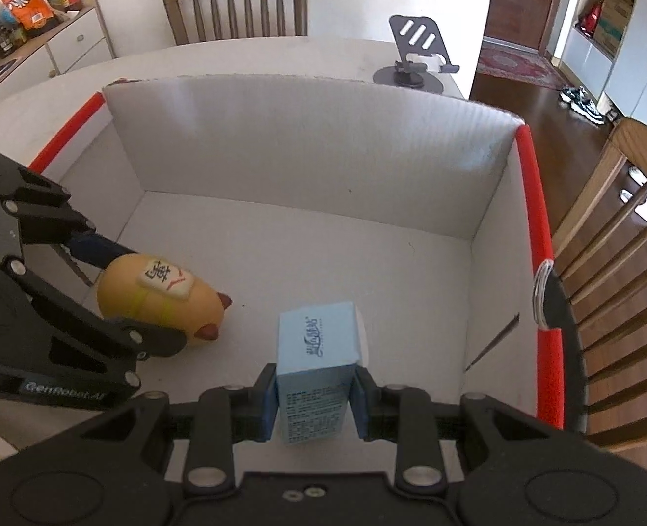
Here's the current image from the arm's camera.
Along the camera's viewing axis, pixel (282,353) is 4.6 inches out.
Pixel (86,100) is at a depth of 16.4 inches.
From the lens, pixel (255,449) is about 7.1 inches away.
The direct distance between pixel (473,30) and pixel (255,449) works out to 50.3 inches.
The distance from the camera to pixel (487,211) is 8.6 inches.
